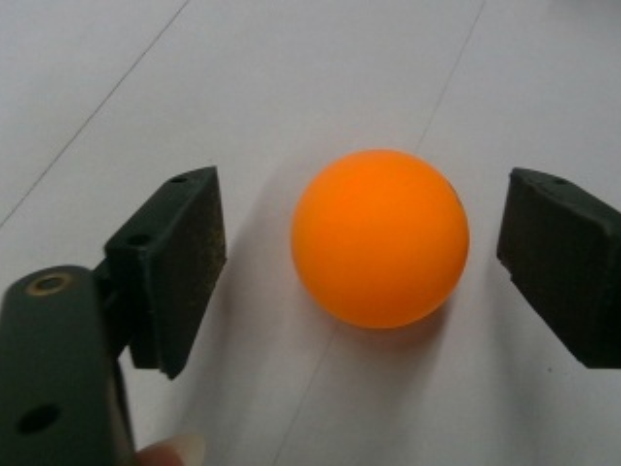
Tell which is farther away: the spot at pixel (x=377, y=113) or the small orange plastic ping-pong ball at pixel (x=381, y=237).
Of the spot at pixel (x=377, y=113) and the small orange plastic ping-pong ball at pixel (x=381, y=237), the one with the larger depth is the spot at pixel (x=377, y=113).
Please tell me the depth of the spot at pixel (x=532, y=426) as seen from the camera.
The camera depth at the spot at pixel (x=532, y=426) is 103mm.
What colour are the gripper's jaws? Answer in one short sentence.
The gripper's jaws are black.
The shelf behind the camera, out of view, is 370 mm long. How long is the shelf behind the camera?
370 mm long
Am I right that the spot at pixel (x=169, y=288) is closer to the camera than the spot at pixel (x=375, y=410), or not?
Yes.
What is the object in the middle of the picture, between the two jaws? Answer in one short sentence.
It is an orange ball that looks like a ping-pong ball.
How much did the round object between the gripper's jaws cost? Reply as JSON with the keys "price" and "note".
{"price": null, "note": "The photo doesn't show what it cost, so I can't tell."}
